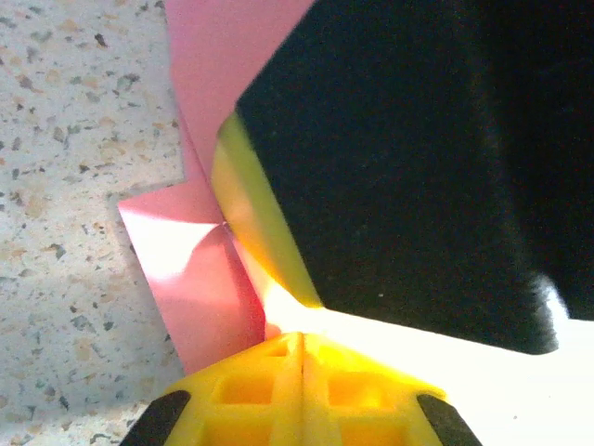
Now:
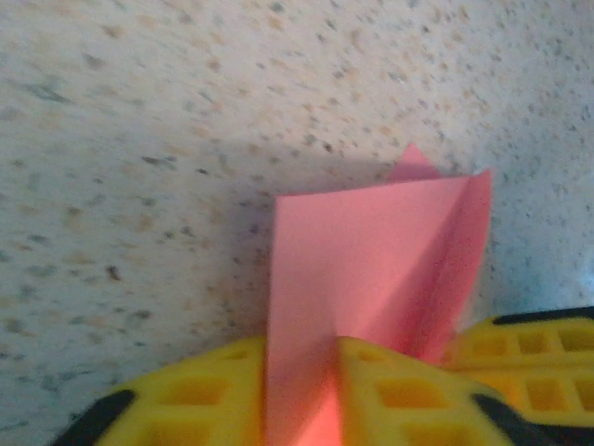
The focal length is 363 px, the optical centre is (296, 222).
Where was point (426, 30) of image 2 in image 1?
out of view
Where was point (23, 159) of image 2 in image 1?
out of view
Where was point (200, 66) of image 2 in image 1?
out of view
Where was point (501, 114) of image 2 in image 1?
out of view
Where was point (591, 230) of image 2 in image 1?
out of view
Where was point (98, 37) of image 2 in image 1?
out of view
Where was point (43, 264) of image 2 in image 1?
[42, 31]
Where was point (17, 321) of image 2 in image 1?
[27, 78]
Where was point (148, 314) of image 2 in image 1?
[136, 78]
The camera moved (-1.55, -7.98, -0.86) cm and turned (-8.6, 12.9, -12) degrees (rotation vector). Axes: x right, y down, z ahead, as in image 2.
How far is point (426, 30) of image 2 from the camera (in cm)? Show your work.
Match in image 1: out of view, so can't triangulate
Estimated depth ≈ 10.5 cm
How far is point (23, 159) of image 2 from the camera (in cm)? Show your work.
Match in image 1: out of view, so can't triangulate
Estimated depth ≈ 6.8 cm
